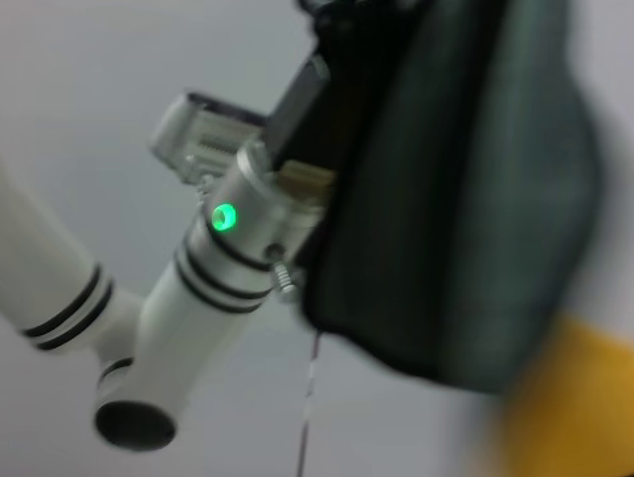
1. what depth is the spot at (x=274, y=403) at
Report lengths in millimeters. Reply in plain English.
The spot at (x=274, y=403) is at a depth of 812 mm.
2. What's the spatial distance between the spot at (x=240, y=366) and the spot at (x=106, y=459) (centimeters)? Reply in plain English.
The estimated distance from the spot at (x=106, y=459) to the spot at (x=240, y=366) is 16.0 cm.
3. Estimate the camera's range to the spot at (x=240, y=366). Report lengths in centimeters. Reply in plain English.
The distance between the lens and the spot at (x=240, y=366) is 80.6 cm.
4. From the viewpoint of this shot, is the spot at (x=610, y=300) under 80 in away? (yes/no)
yes
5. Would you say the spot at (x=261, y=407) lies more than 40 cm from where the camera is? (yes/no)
yes
